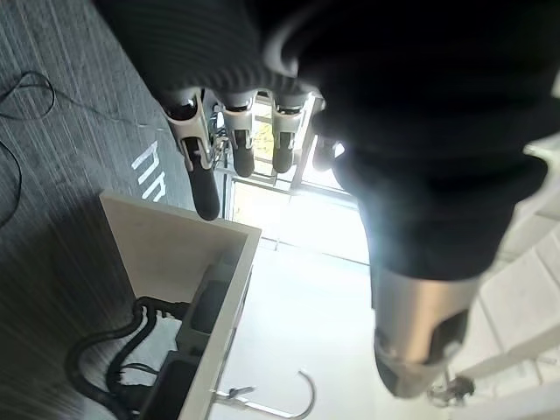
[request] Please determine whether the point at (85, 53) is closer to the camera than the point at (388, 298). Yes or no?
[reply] no
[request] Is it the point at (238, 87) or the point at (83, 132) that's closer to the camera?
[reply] point at (238, 87)
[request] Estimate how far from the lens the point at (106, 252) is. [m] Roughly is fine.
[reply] 1.33
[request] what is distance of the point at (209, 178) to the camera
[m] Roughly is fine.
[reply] 0.14
